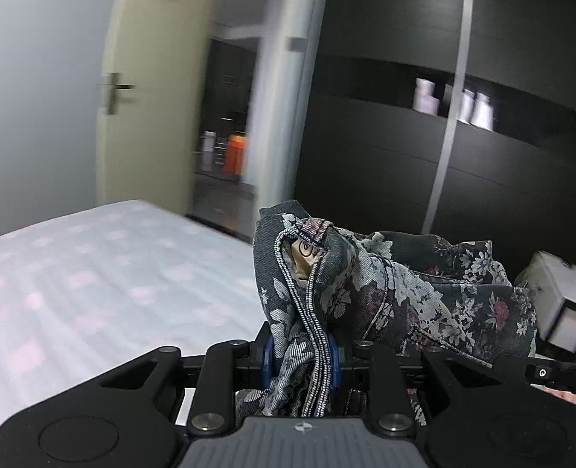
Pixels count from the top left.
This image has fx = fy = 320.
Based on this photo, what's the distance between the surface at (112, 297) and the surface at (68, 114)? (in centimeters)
About 120 centimeters.
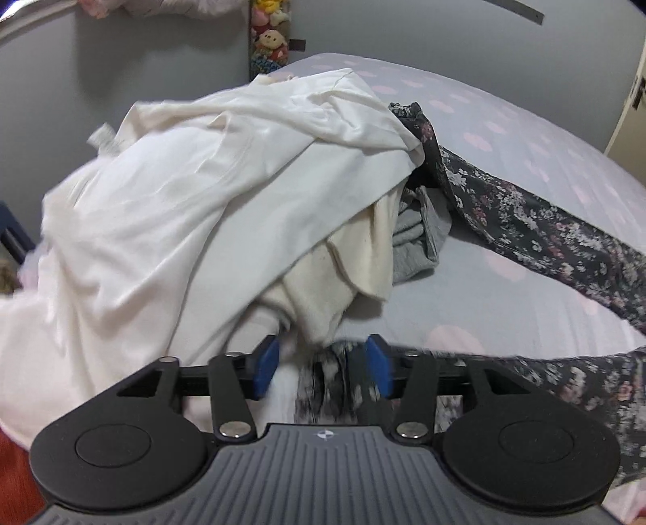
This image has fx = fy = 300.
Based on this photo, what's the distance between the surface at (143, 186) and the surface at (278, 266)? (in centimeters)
About 9 centimeters.
